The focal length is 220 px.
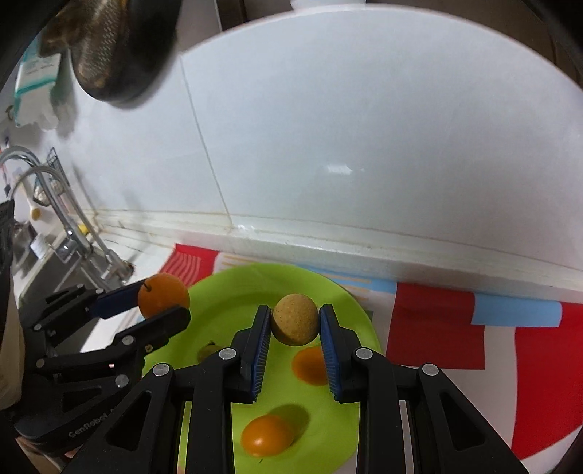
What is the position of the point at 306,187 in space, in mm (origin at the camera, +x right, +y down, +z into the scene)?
(11, -55, 189)

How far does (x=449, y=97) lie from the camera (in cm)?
9.4

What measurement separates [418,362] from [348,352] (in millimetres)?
128

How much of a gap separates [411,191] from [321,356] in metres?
0.142

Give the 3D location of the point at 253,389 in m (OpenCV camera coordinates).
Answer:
(-0.014, 0.047, 0.065)

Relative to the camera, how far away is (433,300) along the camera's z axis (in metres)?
0.181

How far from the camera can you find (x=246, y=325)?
0.204 metres

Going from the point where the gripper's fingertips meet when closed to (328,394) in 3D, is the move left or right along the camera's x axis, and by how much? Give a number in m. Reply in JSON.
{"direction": "right", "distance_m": 0.025}

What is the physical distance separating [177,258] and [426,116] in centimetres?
31.7

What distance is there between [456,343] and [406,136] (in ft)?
0.596

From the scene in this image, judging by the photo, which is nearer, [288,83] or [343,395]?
[343,395]

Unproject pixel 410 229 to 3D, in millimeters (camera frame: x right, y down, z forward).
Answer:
(102, -19, 179)

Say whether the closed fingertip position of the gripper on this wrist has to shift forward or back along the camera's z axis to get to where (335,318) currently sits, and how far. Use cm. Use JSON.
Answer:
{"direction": "back", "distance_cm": 2.6}

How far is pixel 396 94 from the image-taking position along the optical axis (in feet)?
0.357

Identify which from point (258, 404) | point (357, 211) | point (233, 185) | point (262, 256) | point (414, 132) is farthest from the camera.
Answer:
point (262, 256)

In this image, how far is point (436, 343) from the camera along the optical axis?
161 mm

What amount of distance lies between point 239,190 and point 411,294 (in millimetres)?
198

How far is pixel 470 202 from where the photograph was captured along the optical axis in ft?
0.447

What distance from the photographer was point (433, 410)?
0.044m

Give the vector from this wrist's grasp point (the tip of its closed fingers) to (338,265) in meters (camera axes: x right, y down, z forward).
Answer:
(0.042, -0.022, 0.089)

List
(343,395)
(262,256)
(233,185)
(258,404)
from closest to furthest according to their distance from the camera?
1. (343,395)
2. (258,404)
3. (233,185)
4. (262,256)

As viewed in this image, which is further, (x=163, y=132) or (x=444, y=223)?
(x=163, y=132)

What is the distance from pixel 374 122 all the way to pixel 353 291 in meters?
0.149

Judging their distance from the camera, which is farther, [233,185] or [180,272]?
[180,272]

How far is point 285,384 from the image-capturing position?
16.0cm

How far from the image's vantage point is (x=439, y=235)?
170 millimetres

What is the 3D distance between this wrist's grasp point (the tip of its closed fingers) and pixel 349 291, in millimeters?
93
